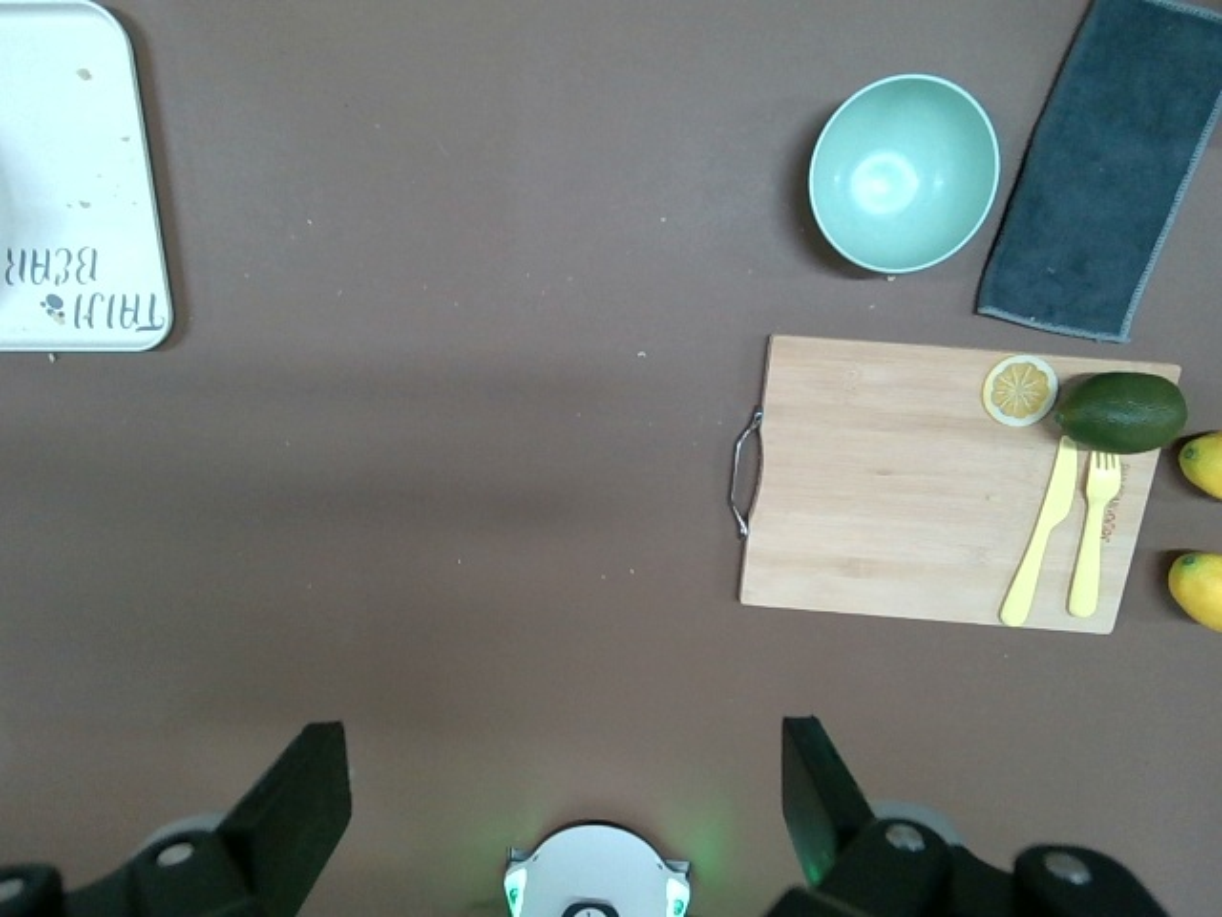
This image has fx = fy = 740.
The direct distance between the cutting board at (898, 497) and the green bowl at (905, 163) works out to 11 inches.
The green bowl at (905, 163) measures 5 inches across.
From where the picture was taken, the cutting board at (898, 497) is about 25 inches away.
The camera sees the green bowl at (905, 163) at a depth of 22 inches.
